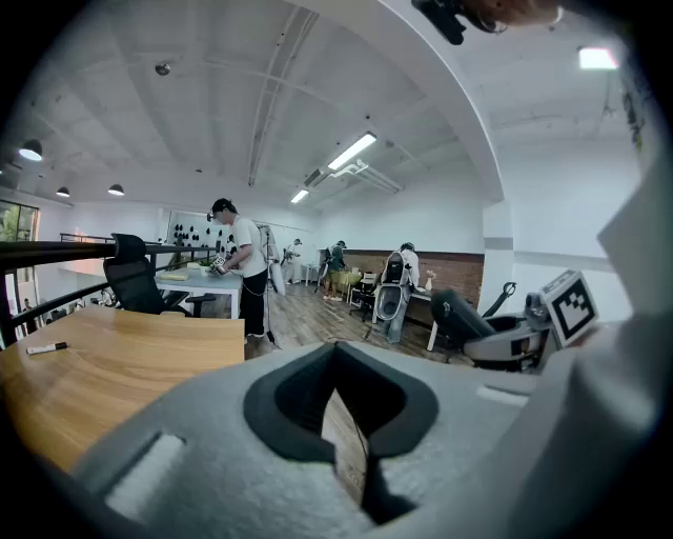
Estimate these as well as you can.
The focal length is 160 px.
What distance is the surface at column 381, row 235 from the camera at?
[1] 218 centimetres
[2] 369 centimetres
[2]
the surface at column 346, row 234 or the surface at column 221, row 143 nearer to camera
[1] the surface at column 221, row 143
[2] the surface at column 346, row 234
[1]
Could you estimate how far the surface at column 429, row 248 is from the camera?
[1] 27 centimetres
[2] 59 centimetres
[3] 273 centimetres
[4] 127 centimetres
[3]
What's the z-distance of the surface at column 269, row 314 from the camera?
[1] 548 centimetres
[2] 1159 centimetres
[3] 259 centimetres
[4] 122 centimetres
[3]
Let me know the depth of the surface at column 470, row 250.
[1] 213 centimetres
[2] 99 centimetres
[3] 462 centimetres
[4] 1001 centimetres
[1]
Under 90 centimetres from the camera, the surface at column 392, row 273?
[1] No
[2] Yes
[1]
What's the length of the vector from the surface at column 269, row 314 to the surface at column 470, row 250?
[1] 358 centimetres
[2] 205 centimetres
[1]
